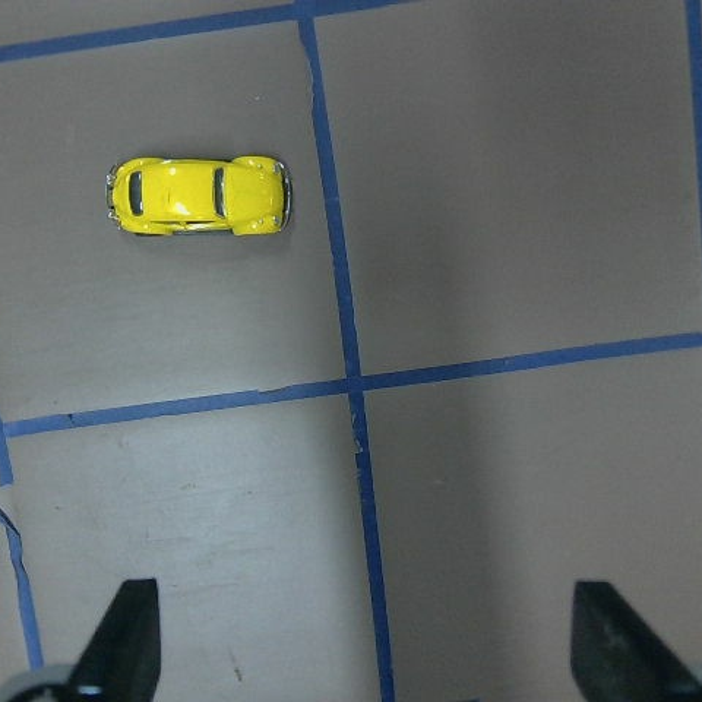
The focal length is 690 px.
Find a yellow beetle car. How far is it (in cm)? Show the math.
Pixel: (155, 196)
Endpoints: (106, 195), (290, 195)
Apparent span = 290 - 106 = 184 px
Physical span: about 10.7 cm
Depth = focal length * physical span / apparent span = 690 * 10.7 / 184 = 40.1 cm
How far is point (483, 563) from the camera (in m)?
0.45
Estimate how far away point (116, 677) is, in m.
0.10
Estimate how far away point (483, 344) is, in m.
0.42
